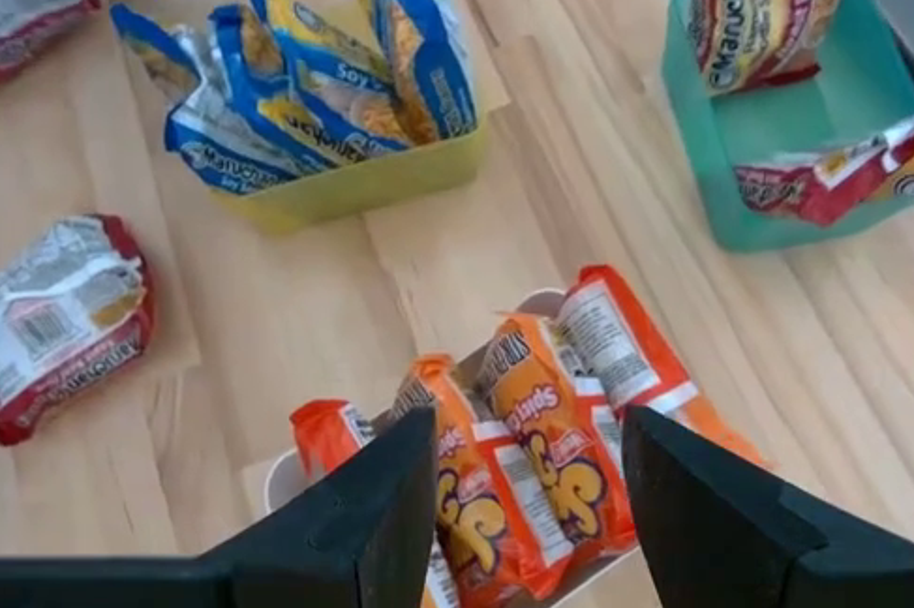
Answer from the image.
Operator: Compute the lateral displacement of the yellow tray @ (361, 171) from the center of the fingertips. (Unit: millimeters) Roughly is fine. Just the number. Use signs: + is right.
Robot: -87
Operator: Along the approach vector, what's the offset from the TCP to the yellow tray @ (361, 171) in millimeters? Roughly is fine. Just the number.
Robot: 299
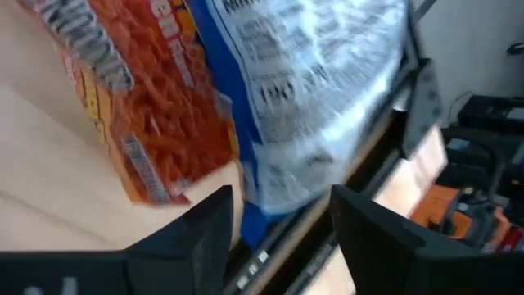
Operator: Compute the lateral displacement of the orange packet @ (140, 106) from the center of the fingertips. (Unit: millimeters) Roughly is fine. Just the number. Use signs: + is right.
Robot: -51
